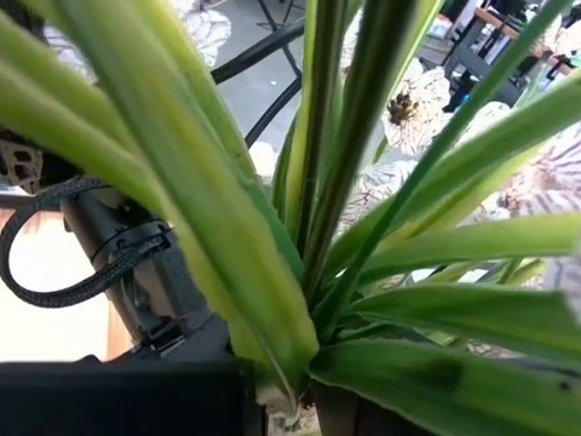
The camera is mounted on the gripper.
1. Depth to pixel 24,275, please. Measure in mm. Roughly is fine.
approx. 356 millimeters
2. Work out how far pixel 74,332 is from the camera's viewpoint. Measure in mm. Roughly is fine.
approx. 339 millimeters
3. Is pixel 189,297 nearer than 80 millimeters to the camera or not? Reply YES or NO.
NO
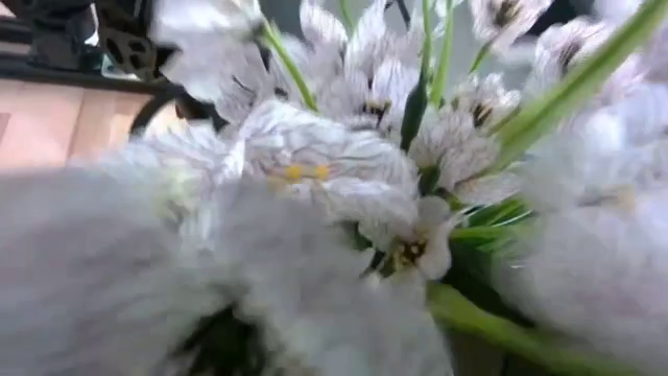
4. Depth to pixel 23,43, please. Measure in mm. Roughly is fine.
approx. 365 millimeters
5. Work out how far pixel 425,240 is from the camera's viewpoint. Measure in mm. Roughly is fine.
approx. 81 millimeters
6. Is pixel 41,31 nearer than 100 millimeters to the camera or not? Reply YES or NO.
NO
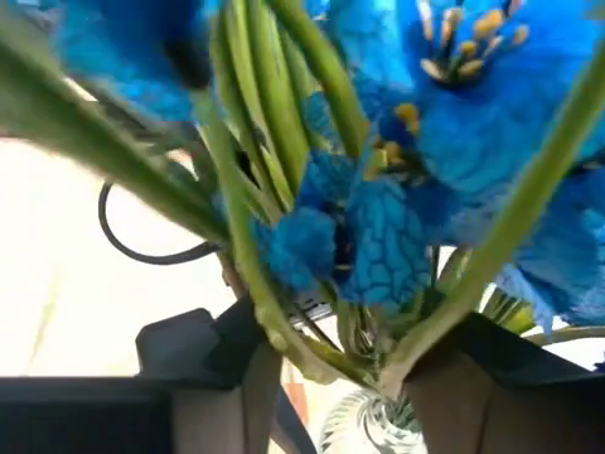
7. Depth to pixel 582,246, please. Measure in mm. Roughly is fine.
approx. 69 millimeters
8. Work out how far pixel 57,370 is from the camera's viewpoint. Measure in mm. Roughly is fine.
approx. 303 millimeters
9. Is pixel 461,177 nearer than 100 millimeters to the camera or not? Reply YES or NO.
YES
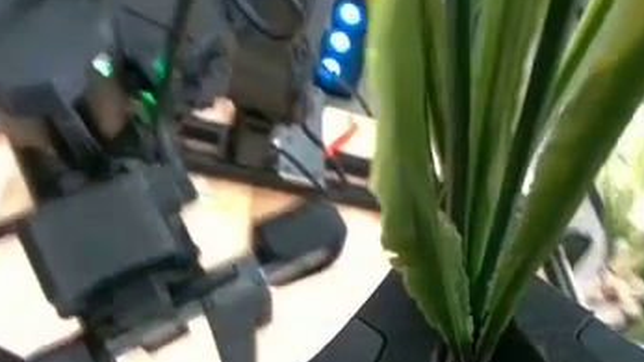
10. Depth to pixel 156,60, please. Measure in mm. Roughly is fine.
approx. 303 millimeters
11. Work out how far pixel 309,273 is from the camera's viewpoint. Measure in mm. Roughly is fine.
approx. 307 millimeters
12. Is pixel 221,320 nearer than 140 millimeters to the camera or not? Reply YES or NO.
NO
